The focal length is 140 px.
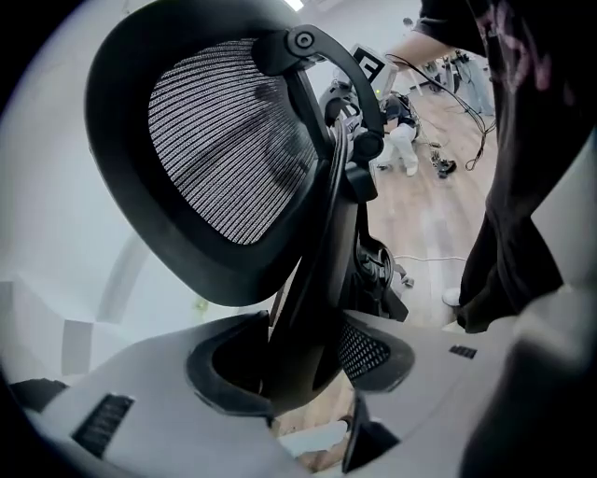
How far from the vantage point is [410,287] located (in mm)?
760

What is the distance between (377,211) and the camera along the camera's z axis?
1.24 metres

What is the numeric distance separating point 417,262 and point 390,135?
1.15 m

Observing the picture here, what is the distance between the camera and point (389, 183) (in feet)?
4.21

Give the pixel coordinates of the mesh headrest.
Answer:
(224,150)

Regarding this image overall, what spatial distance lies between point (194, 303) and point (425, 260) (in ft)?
5.83

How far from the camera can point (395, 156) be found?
1297 mm

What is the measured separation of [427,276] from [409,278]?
0.13m

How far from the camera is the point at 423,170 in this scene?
1.05m

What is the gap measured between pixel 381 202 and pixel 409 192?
27.2 cm

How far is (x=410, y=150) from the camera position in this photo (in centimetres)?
102.8

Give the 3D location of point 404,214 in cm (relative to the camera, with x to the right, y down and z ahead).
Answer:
(89.3, -20.4, 102.8)

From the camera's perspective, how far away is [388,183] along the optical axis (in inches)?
50.88

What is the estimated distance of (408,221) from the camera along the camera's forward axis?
98.0 centimetres

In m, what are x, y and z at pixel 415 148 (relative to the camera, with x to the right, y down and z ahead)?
(1.360, -1.047, 1.202)
